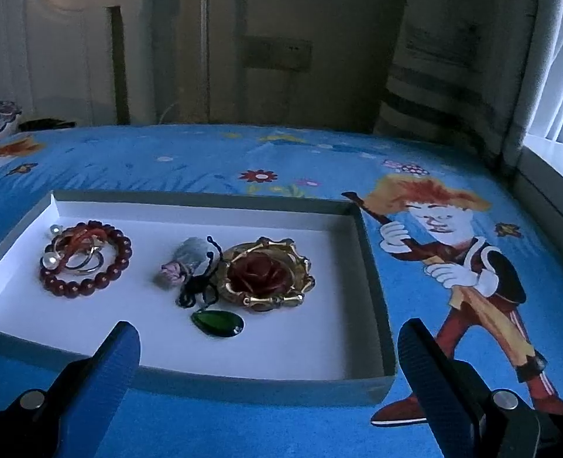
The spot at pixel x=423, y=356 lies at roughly 9.2 centimeters from the camera.
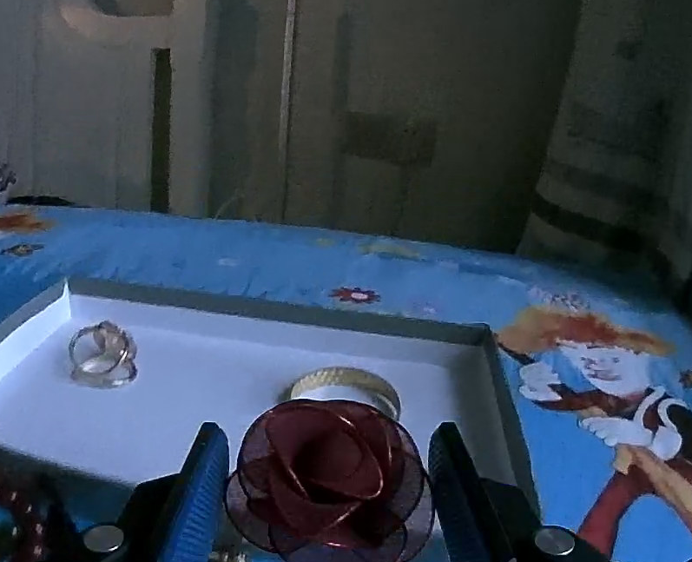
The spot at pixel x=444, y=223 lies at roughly 103.2 centimeters from the camera.
